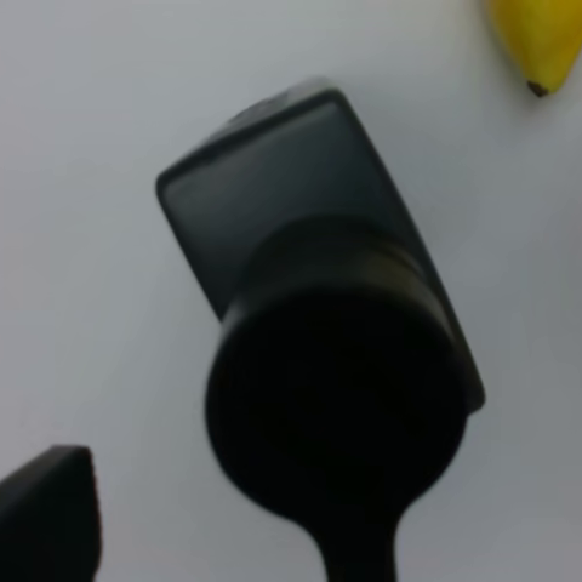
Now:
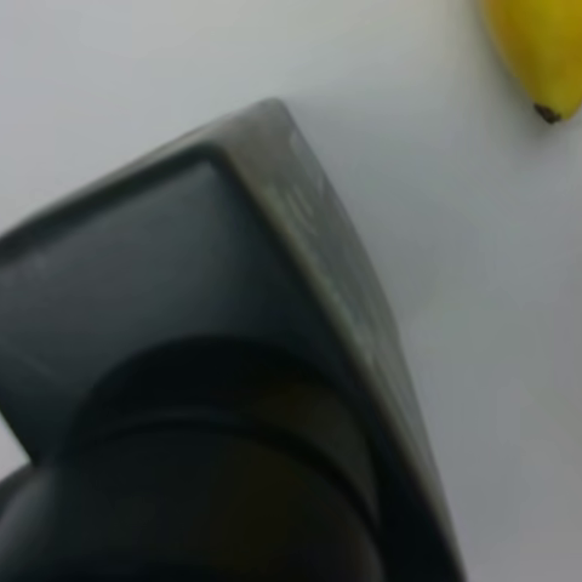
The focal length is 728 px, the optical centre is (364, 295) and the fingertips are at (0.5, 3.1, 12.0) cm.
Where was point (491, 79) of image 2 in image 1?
[492, 62]
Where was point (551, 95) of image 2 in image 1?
[540, 73]
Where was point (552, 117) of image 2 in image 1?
[541, 91]
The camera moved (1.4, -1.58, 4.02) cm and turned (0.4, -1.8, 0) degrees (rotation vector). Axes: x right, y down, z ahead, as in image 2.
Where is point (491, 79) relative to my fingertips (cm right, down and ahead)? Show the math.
Same point in image 1: (492, 62)
Lens distortion: small
Without the rotation = (492, 62) rotated by (-0.4, 1.8, 0) degrees = (515, 66)
Parallax in x = 515 - 491 = 24 px
Pixels from centre = 515 - 364 = 151 px
Depth = (focal length * move right - pixels from centre * move ahead) / parallax = (728 * 1.4 - 151 * 4.02) / 24 = (1019.2 - 607.02) / 24 = 412.18 / 24 = 17.2 cm
Right of the camera = (x - centre x) * depth / focal length = (491 - 364) * 17.2 / 728 = 3.0 cm
Down from the camera = (y - centre y) * depth / focal length = (79 - 295) * 17.2 / 728 = -5.1 cm
From the fingertips = (right, down, depth) - fingertips = (3.0, -5.1, 17.2) - (0.5, 3.1, 12.0) = (2.5, -8.2, 5.2) cm
Would closing now pinch that exact spot? no
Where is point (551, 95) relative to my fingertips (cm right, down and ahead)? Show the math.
Same point in image 1: (540, 73)
Lens distortion: small
Without the rotation = (540, 73) rotated by (-0.4, 1.8, 0) degrees = (564, 77)
Parallax in y = 77 - 95 = -18 px
Pixels from centre = 77 - 295 = -218 px
Depth = (focal length * move down - pixels from centre * move ahead) / parallax = (728 * (-1.58) - (-218) * 4.02) / (-18) = (-1150.24 - (-876.36)) / (-18) = -273.88 / (-18) = 15.2 cm
Right of the camera = (x - centre x) * depth / focal length = (551 - 364) * 15.2 / 728 = 3.9 cm
Down from the camera = (y - centre y) * depth / focal length = (95 - 295) * 15.2 / 728 = -4.2 cm
From the fingertips = (right, down, depth) - fingertips = (3.9, -4.2, 15.2) - (0.5, 3.1, 12.0) = (3.4, -7.3, 3.2) cm
Would closing now pinch that exact spot? no
